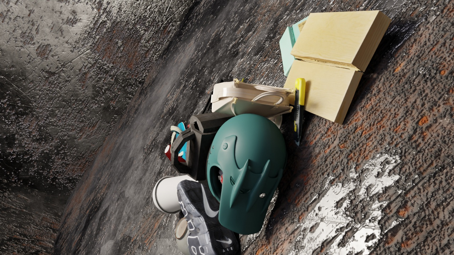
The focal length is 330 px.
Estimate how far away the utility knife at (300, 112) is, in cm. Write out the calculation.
Opposite edges: (300, 77), (298, 145)
True size across the view ≈ 17.1 cm
Size in pixels = √((300 - 298)² + (145 - 77)²) = 68 px
Depth = focal length · true size / size in pixels = 330 · 17.1 / 68 = 83.0 cm
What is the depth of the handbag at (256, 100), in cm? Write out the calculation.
Opposite edges: (211, 102), (293, 107)
True size across the view ≈ 21.0 cm
Size in pixels = √((293 - 211)² + (107 - 102)²) = 82 px
Depth = focal length · true size / size in pixels = 330 · 21.0 / 82 = 84.5 cm
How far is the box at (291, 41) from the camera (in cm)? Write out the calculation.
Opposite edges: (303, 18), (286, 76)
True size across the view ≈ 18.5 cm
Size in pixels = √((303 - 286)² + (76 - 18)²) = 60 px
Depth = focal length · true size / size in pixels = 330 · 18.5 / 60 = 101.8 cm
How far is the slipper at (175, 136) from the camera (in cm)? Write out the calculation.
Opposite edges: (182, 122), (183, 158)
True size across the view ≈ 12.6 cm
Size in pixels = √((183 - 182)² + (158 - 122)²) = 36 px
Depth = focal length · true size / size in pixels = 330 · 12.6 / 36 = 115.5 cm
